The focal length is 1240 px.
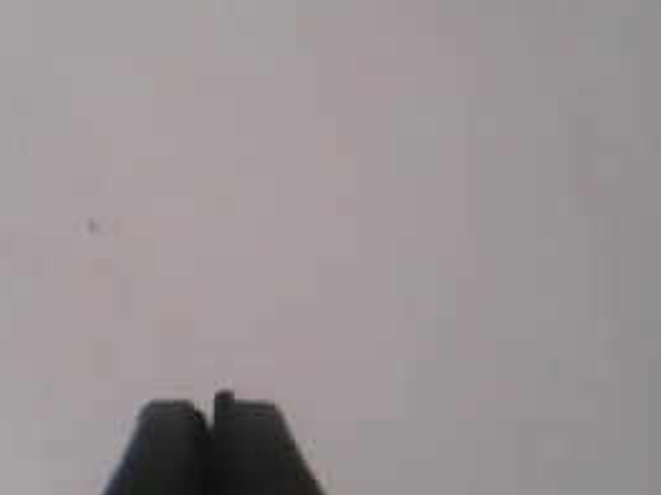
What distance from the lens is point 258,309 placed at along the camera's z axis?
1.203 ft

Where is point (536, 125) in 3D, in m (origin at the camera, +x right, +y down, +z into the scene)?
(0.062, -0.037, 0.384)

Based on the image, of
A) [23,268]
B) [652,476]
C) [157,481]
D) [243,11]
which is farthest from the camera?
[243,11]

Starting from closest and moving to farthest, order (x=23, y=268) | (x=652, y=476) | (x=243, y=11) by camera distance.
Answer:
(x=652, y=476) → (x=23, y=268) → (x=243, y=11)

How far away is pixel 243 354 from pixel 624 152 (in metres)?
0.127

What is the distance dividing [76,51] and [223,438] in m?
0.310

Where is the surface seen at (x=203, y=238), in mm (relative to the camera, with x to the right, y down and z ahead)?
(-38, -3, 375)

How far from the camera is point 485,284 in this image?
367 millimetres

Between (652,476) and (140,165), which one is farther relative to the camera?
(140,165)

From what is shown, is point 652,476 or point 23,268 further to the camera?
point 23,268

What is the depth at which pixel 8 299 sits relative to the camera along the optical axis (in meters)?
0.371

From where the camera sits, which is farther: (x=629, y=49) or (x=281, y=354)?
(x=629, y=49)

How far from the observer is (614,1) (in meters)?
0.397

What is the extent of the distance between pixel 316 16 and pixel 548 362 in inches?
5.16

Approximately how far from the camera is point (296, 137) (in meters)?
0.386

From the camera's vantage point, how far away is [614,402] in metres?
0.354

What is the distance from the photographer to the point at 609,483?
1.136 ft

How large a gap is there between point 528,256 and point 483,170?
30 mm

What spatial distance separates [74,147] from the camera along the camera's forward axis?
388mm

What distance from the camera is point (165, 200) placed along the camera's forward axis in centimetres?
38.0

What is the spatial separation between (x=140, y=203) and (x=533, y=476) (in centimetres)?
13.8

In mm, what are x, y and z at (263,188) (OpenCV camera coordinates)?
(-20, -18, 380)

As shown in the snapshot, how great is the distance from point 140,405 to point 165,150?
81 mm
